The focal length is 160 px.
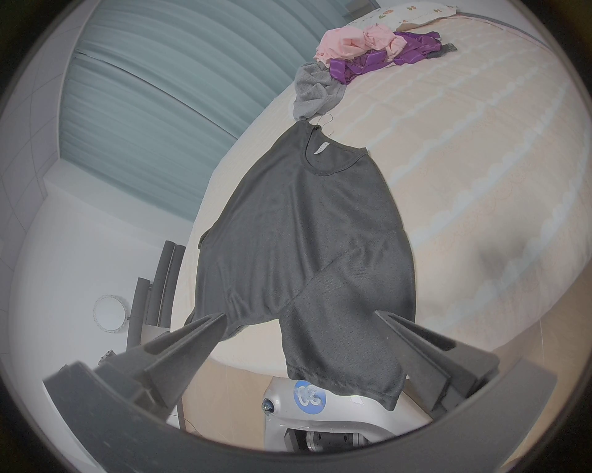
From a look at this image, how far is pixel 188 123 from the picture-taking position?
3.931ft

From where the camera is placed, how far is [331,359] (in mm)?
136

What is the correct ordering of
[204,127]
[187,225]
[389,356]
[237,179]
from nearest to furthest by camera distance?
[389,356] < [237,179] < [204,127] < [187,225]

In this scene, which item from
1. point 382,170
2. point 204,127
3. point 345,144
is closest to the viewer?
point 382,170

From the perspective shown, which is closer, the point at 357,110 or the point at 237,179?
the point at 357,110

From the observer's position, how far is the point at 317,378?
137mm

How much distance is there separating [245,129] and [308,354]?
5.824 feet

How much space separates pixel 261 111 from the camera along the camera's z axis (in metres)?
1.236

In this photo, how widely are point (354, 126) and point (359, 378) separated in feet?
1.179

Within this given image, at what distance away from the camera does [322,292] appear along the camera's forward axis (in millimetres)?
173

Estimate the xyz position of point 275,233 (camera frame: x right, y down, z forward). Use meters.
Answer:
(-0.036, -0.004, 0.279)

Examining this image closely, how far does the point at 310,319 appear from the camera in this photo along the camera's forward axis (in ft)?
0.554

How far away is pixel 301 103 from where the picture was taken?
0.354 meters

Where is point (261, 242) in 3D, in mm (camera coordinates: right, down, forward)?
(-67, 13, 302)

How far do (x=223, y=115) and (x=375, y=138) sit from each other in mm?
1637

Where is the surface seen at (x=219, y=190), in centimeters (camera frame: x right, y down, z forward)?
(-41.4, -24.6, 79.6)

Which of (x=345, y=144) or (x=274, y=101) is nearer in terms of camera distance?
(x=345, y=144)

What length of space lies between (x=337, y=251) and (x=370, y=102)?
300 millimetres

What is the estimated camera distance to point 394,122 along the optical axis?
0.608 feet

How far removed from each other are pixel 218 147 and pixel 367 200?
1842 millimetres

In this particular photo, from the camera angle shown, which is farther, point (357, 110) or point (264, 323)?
point (357, 110)

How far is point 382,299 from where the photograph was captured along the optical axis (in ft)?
0.420

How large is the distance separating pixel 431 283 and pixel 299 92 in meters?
0.481
